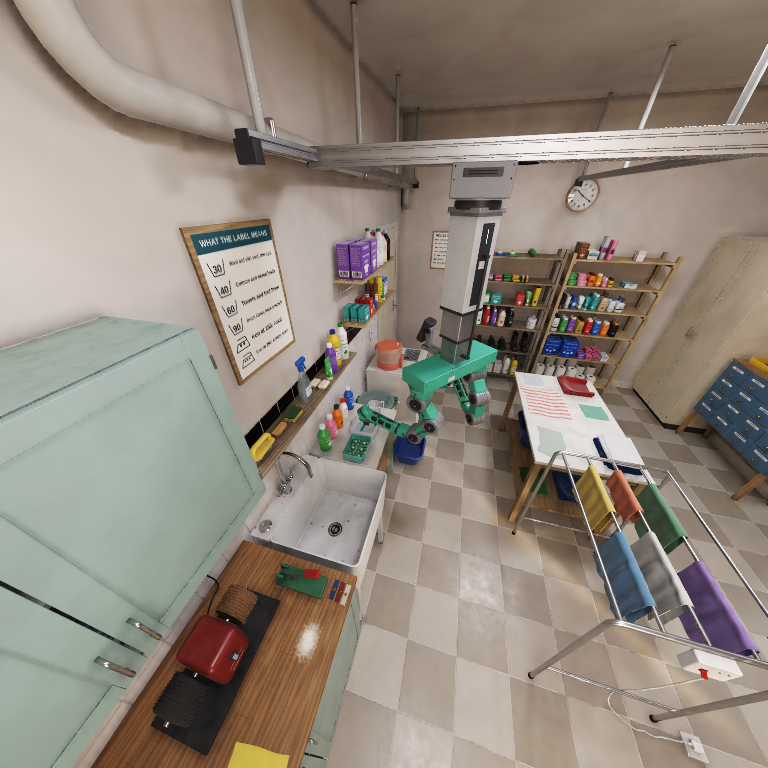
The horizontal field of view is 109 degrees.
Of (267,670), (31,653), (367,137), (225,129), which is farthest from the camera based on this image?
(367,137)

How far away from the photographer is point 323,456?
1.903 metres

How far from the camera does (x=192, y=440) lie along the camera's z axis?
25.83 inches

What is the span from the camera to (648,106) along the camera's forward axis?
1.768 m

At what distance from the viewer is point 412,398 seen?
4.823 feet

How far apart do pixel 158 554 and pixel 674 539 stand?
6.612 feet

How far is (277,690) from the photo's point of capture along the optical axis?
943 mm

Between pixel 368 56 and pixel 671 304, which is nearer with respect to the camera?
pixel 368 56

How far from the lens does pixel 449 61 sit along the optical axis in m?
1.828

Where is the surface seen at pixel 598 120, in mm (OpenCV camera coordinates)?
(2068, -2541, 2602)

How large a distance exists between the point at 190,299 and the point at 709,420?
4464 mm

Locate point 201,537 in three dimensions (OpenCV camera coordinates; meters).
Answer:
(-0.491, 0.413, 0.726)

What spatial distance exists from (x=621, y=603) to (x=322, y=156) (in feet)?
7.496

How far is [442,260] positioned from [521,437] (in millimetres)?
2454

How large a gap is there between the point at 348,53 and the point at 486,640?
3752mm

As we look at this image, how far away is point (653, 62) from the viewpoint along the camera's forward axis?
1.858 metres

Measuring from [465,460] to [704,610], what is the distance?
1818mm

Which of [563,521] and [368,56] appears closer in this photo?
[368,56]

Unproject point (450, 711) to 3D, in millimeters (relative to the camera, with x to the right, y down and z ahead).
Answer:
(361, 1777, 1464)

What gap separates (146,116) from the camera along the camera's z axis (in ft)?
2.109

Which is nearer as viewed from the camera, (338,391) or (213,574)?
(213,574)

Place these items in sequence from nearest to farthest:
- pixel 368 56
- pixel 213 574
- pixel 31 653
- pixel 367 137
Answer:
pixel 31 653
pixel 213 574
pixel 368 56
pixel 367 137

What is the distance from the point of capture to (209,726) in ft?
2.850
